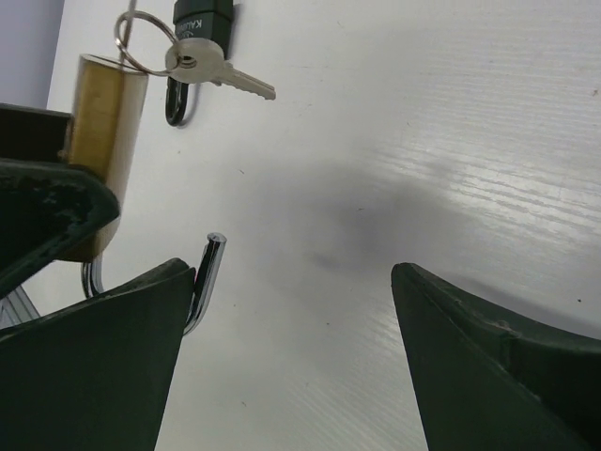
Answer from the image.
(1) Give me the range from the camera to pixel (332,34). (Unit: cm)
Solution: 23.5
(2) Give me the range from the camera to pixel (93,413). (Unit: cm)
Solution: 7.8
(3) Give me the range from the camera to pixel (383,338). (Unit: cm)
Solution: 19.9
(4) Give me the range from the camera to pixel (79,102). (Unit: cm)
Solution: 8.5
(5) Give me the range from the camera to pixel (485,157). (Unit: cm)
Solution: 17.3
